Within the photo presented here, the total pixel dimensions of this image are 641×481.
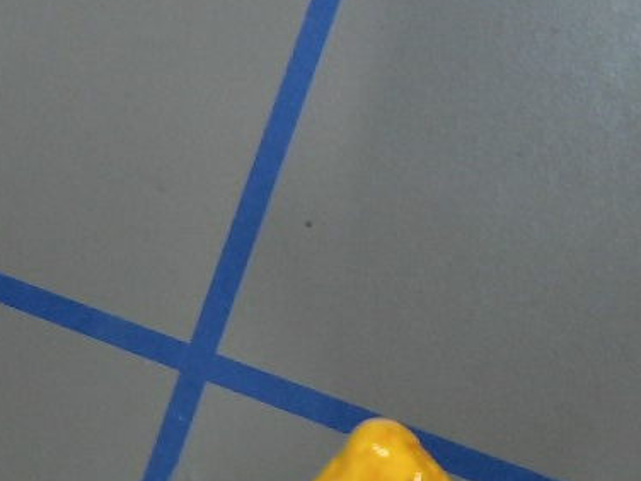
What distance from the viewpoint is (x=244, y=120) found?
279 millimetres

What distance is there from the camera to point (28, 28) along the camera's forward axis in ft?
0.968

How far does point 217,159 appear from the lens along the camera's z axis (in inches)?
10.96

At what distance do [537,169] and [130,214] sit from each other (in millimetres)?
141

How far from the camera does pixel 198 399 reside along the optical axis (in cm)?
26.9

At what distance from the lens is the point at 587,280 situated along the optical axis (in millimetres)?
256

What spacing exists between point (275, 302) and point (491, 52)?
0.367ft

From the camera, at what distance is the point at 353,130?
0.273 m

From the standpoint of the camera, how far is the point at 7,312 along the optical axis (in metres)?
0.282

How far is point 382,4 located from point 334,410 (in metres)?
0.140

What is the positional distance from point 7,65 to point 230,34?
0.085m

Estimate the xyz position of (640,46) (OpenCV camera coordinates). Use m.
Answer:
(0.105, -0.063, 0.263)

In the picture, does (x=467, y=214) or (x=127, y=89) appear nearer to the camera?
(x=467, y=214)

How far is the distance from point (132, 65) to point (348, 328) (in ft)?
0.402

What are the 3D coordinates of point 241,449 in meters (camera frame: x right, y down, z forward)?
(-0.027, 0.071, 0.264)

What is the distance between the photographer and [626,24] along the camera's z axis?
10.41 inches

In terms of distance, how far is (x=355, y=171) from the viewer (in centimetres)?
27.1

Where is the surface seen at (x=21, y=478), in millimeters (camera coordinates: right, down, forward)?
(-106, 84, 274)

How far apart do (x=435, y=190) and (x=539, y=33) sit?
0.205ft

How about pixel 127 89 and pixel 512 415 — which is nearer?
pixel 512 415
